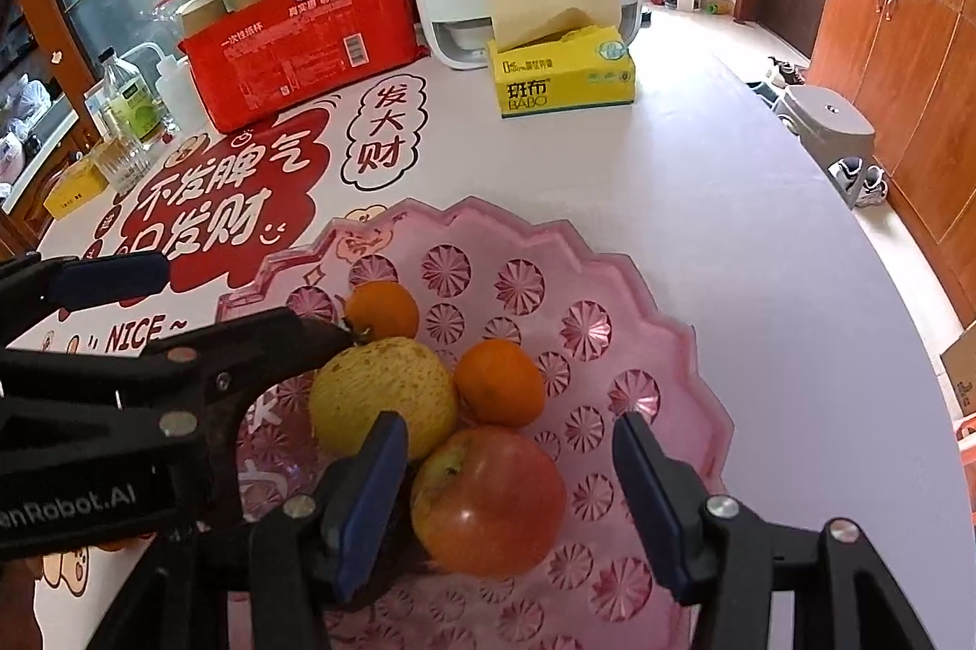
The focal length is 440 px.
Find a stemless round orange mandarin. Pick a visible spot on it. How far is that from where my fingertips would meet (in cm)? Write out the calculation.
Where the fingertips would meet: at (512, 426), depth ≈ 12.9 cm
Stemless round orange mandarin: at (498, 380), depth ≈ 19.3 cm
Forward = object depth - fingertip depth = 19.3 - 12.9 = 6.4 cm
Right of the fingertips ≈ -0.6 cm
Down from the fingertips ≈ -0.3 cm
Total distance = √(forward² + right² + down²) = √(6.4² + (-0.6)² + (-0.3)²) = 6.4 cm
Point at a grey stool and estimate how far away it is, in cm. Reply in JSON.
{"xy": [834, 132], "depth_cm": 86.9}
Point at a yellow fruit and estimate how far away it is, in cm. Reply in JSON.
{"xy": [397, 373], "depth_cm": 18.5}
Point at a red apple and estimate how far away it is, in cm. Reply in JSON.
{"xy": [490, 500], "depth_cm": 15.7}
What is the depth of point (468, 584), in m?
0.182
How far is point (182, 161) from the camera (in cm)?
45.8
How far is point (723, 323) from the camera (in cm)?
25.6
